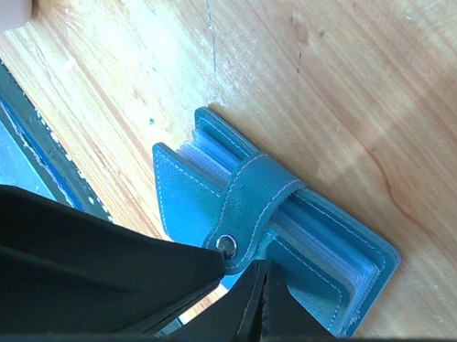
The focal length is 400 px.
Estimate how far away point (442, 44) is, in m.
0.092
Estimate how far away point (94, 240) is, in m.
0.135
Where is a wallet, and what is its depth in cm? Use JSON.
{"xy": [242, 209], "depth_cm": 14.2}
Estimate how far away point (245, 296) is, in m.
0.104
